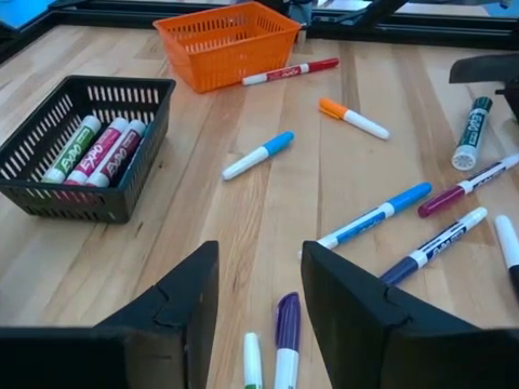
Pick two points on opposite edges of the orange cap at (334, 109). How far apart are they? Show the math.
Actual span ≈ 3.0 cm
Opposite edges: (319, 102), (343, 114)
Span in the image = √((343 - 319)² + (114 - 102)²) = 27 px
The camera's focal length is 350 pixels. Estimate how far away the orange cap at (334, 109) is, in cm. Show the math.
Distance from the camera = focal length · actual span / span in the image = 350 · 3.0 / 27 = 38.9 cm
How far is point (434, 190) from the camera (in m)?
0.299
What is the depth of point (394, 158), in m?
0.330
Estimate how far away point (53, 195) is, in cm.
25.2
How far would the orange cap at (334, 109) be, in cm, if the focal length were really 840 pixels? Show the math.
Distance from the camera = focal length · actual span / span in the image = 840 · 3.0 / 27 = 93.3 cm
